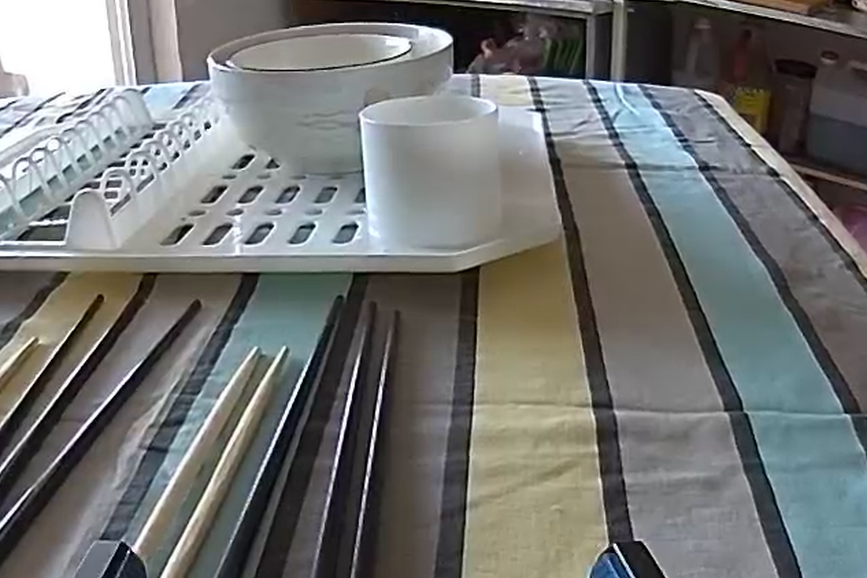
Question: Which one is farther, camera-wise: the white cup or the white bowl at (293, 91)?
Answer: the white bowl

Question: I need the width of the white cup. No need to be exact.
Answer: 0.07 m

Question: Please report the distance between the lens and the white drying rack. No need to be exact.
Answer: 0.47 m

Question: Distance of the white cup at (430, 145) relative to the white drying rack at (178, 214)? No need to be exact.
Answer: 0.17 m

